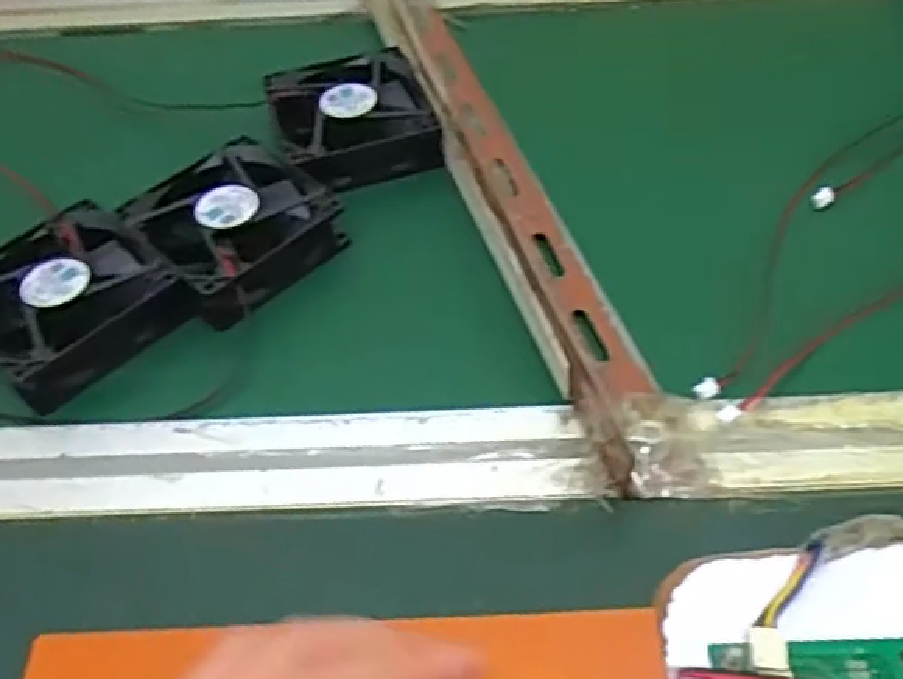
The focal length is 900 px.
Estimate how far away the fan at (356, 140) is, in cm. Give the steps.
Endpoints: (280, 139), (429, 102)
Actual size ≈ 8.1 cm
Apparent size = sqrt((429 - 280)^2 + (139 - 102)^2) = 154 px
Depth = focal length * actual size / apparent size = 900 * 8.1 / 154 = 47.3 cm
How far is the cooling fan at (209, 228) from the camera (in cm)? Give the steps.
Endpoints: (174, 265), (307, 174)
Actual size ≈ 7.7 cm
Apparent size = sqrt((307 - 174)^2 + (265 - 174)^2) = 161 px
Depth = focal length * actual size / apparent size = 900 * 7.7 / 161 = 43.0 cm
